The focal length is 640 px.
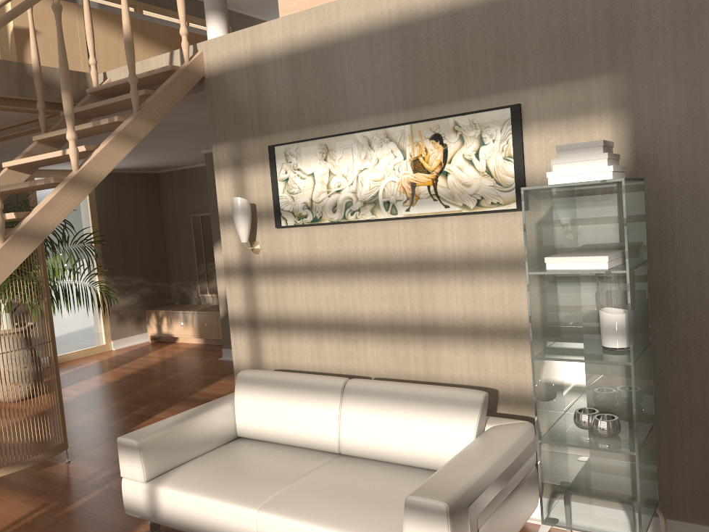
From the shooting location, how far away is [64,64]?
3.27m

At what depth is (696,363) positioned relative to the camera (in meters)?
2.67

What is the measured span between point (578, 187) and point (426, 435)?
4.10ft

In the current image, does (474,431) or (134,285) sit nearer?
(474,431)

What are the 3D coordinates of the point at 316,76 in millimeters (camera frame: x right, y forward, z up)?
(-211, 3569, 1053)

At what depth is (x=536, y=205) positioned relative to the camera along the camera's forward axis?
8.12 feet

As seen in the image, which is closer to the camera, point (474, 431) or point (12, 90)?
point (474, 431)

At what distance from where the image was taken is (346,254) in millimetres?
3591

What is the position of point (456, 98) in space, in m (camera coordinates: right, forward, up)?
(0.50, 3.13, 0.81)

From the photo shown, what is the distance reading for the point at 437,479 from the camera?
2315 millimetres

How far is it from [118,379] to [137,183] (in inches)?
128

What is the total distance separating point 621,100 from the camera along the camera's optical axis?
8.91 ft

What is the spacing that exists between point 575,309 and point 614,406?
418mm

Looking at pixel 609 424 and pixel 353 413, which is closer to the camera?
pixel 609 424

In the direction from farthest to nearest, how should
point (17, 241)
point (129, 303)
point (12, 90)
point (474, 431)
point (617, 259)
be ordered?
point (129, 303), point (12, 90), point (17, 241), point (474, 431), point (617, 259)

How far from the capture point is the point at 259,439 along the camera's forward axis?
3.42 meters

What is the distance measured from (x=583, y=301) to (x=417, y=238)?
982 millimetres

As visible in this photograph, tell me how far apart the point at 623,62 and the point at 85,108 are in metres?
3.15

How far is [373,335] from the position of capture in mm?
3552

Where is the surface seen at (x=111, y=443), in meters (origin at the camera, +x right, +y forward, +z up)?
(-1.81, 4.81, -1.32)

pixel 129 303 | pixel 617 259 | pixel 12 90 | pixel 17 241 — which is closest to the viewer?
pixel 617 259

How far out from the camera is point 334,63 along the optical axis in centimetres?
349

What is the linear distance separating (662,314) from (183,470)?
230cm
